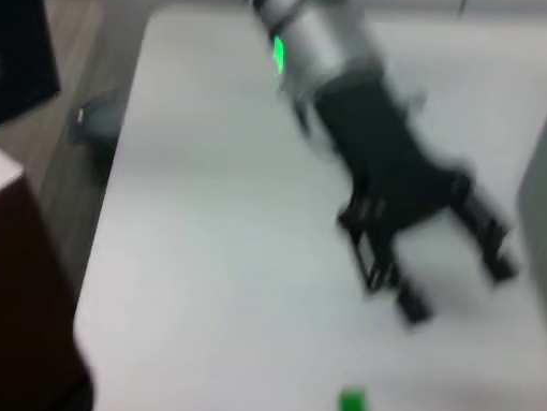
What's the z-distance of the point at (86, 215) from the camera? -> ~1428 mm
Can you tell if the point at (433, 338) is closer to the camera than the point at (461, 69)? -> yes
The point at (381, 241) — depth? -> ~342 mm
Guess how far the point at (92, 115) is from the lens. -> ~1459 mm
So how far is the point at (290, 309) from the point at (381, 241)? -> ~131 mm
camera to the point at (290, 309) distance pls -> ~452 mm
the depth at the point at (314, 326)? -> ~443 mm
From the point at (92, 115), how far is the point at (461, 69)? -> ~1004 mm
